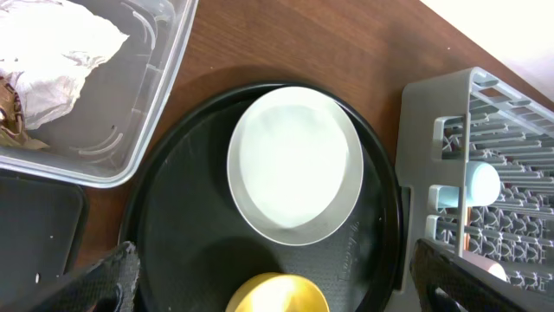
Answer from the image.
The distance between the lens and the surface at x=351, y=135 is 15.1 in.
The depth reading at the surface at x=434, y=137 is 15.7 in.
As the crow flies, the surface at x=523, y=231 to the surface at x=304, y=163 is 18.7 in.
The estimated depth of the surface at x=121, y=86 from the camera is 10.5 in.
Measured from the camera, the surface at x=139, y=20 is 10.9 in away.
